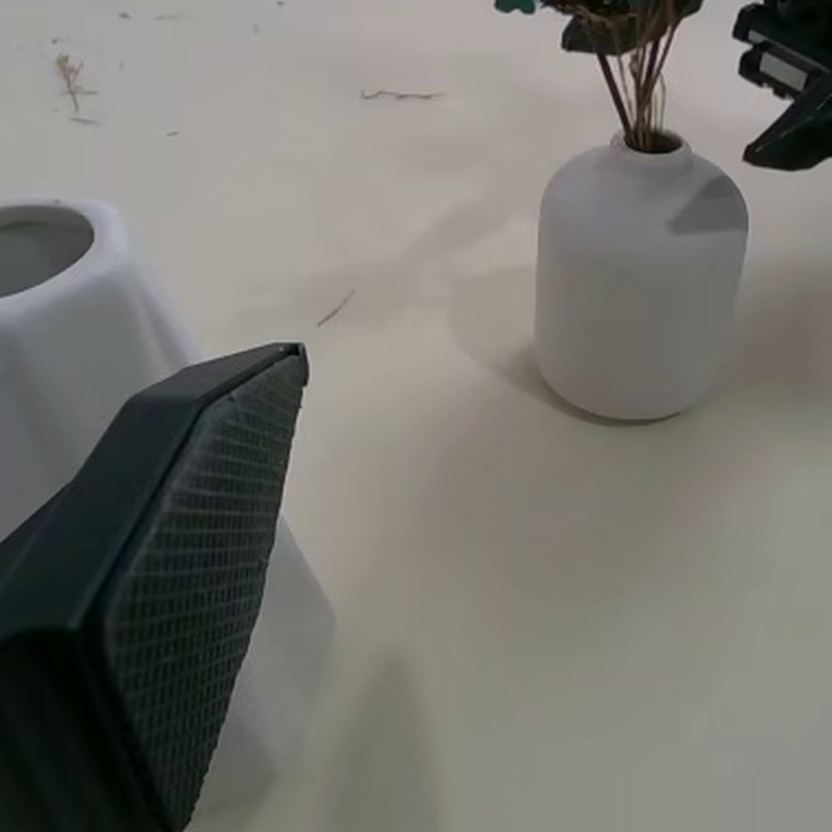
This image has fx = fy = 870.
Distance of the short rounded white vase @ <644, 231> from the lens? 26.8cm
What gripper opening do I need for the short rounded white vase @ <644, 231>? 6.7cm
